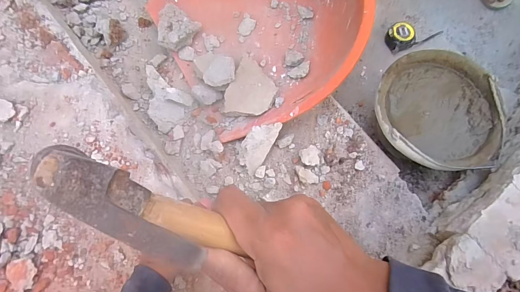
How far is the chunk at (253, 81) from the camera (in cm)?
64.9
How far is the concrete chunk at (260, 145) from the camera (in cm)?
62.9
